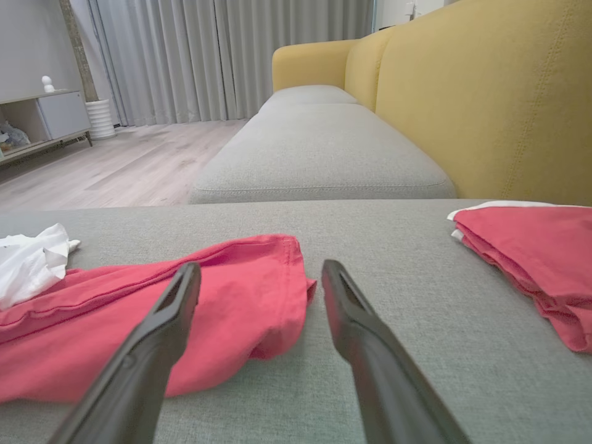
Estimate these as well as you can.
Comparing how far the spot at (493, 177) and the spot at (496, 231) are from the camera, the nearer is the spot at (496, 231).
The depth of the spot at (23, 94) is 8 ft.
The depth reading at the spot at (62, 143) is 9 ft.
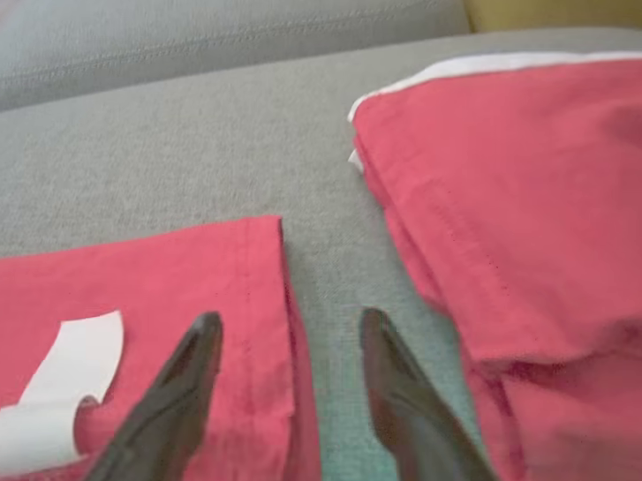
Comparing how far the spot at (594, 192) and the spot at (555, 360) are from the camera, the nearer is the spot at (555, 360).
